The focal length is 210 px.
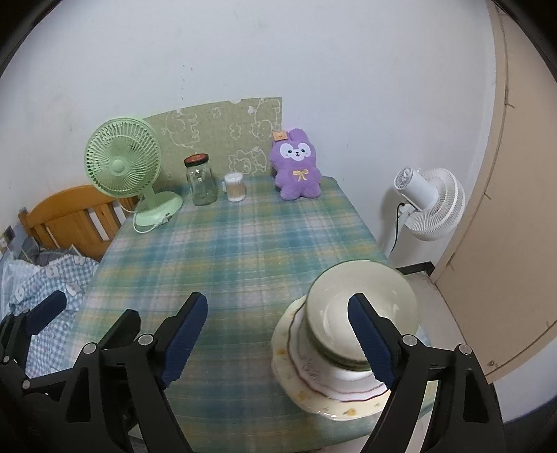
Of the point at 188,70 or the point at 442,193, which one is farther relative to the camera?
the point at 442,193

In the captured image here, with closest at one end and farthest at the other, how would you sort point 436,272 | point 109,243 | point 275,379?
point 275,379 < point 109,243 < point 436,272

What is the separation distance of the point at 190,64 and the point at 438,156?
1026mm

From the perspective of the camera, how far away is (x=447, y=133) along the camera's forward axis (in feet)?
2.08

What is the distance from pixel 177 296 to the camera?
36.9cm

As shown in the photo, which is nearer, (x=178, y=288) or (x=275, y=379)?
(x=275, y=379)

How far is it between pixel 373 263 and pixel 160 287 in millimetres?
388

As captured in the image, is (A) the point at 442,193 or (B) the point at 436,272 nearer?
(A) the point at 442,193

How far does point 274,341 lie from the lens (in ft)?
0.88

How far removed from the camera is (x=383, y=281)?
223mm

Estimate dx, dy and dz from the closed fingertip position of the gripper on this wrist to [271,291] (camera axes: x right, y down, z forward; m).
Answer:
(-0.011, 0.058, 0.250)

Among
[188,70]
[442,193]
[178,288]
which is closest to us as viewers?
[178,288]

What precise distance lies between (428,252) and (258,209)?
1218 millimetres

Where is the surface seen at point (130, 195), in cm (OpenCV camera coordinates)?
(-39.1, -11.6, 46.7)

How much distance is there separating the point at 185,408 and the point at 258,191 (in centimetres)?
59.3

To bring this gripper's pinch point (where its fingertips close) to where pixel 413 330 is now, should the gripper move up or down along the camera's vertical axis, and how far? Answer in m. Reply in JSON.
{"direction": "down", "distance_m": 0.056}

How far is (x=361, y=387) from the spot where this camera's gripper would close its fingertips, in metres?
0.19

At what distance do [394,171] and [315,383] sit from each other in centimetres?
82.7

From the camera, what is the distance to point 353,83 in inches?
20.70

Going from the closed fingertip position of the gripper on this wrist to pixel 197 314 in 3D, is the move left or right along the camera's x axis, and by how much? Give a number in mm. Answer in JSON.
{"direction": "left", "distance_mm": 42}

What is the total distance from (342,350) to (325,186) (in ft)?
1.90

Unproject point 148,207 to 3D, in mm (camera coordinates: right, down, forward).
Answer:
(-397, -98, 575)

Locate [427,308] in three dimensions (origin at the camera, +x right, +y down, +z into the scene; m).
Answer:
(0.953, 0.441, 1.062)

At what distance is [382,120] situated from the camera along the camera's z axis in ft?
2.01

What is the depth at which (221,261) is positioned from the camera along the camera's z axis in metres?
0.44

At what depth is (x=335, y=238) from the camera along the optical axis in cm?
48.3

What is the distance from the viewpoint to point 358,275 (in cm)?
23.5
